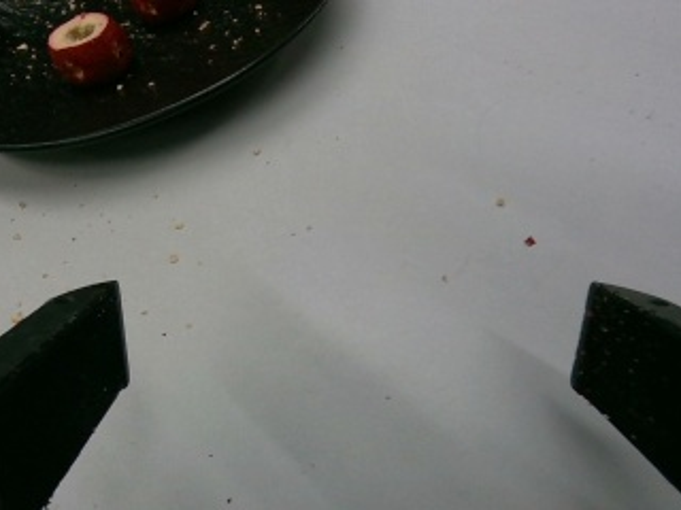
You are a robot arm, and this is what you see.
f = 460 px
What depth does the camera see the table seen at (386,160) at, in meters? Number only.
0.158
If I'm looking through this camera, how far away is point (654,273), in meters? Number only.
0.125
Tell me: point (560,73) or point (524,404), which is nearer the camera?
point (524,404)
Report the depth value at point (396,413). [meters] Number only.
0.112
